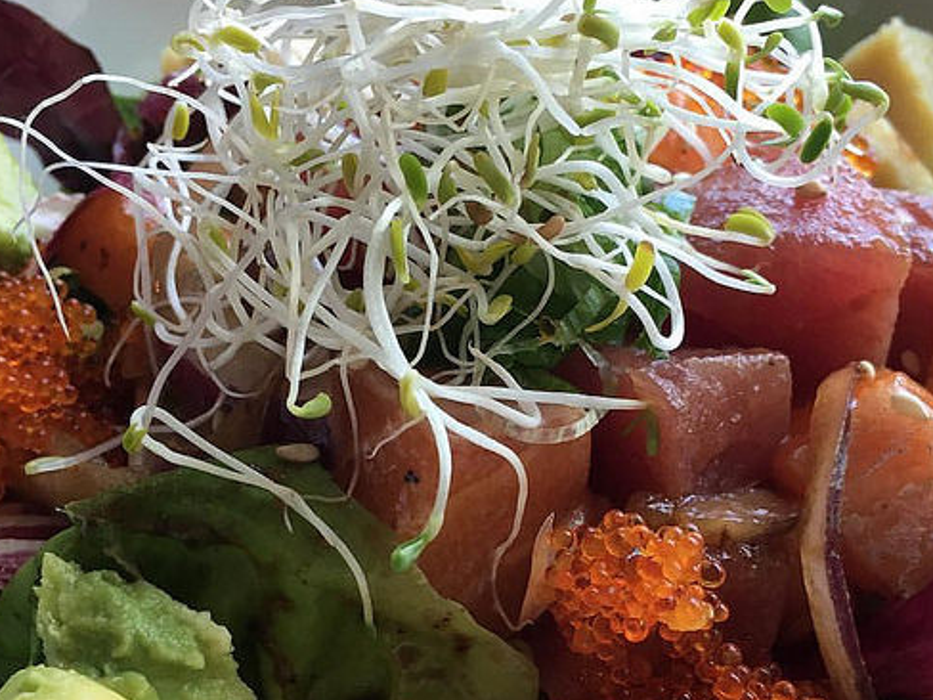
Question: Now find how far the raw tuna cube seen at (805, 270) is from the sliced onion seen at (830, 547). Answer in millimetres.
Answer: roughly 33 mm

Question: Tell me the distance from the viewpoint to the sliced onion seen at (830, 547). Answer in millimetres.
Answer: roughly 222 mm

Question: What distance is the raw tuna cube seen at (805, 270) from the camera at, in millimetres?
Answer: roughly 234 mm

